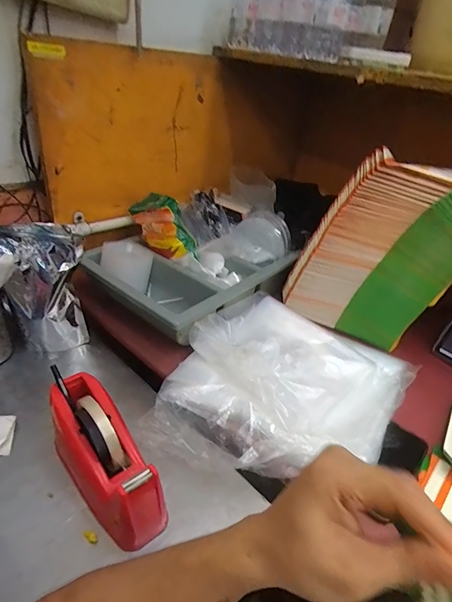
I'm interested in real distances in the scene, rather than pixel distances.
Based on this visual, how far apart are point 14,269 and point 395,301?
2.067ft

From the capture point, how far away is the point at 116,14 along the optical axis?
0.67 m

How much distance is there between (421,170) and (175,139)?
498 mm

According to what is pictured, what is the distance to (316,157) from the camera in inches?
41.65

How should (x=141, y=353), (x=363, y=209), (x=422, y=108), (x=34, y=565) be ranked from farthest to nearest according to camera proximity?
(x=422, y=108) > (x=141, y=353) > (x=363, y=209) > (x=34, y=565)

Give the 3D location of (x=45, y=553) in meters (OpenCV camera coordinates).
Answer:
(-0.201, 0.282, 0.410)

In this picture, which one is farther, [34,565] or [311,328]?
[311,328]

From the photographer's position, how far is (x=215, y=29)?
93.9cm

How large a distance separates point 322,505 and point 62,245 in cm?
52.6

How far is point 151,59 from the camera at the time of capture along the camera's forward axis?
713mm

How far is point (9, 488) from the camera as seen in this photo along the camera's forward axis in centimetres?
46.7

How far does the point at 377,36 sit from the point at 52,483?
91.9 cm

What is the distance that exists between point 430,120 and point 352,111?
0.19 meters

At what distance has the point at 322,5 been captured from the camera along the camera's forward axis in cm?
66.6

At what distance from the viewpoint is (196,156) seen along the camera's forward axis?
2.885 feet

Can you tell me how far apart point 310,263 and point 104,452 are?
1.581 ft

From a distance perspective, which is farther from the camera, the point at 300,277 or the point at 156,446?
the point at 300,277

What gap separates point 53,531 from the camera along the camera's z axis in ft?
1.41

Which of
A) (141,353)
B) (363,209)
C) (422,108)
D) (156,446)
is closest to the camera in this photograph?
(156,446)

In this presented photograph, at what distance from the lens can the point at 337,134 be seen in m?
1.01

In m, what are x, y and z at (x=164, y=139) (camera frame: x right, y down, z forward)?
(-0.129, -0.339, 0.803)

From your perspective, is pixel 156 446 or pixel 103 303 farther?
pixel 103 303

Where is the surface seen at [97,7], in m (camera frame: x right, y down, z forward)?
(-0.209, -0.479, 0.630)
